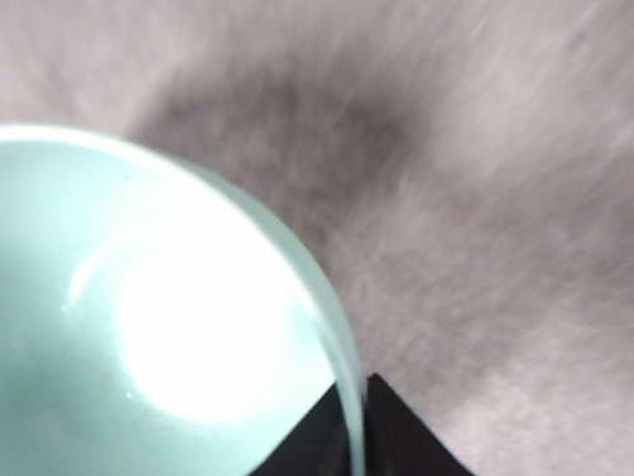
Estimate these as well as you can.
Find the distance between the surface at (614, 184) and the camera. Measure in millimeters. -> 140
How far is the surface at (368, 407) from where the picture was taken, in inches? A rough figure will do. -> 4
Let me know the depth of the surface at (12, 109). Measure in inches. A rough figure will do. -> 7
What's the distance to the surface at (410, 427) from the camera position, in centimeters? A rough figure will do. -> 10
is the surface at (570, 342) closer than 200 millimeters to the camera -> Yep.
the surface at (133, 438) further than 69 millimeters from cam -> Yep.
